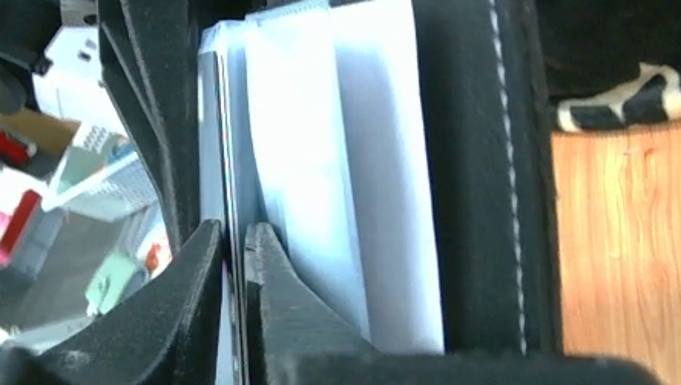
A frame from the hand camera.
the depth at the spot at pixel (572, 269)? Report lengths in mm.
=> 461 mm
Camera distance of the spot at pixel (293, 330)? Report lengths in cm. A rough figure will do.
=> 9 cm
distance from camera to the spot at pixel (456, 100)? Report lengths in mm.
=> 101 mm
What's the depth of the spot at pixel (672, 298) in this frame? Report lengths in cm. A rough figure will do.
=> 41 cm
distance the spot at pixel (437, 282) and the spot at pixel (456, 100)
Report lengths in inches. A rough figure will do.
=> 1 in
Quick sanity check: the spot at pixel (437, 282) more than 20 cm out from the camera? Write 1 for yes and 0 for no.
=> 0
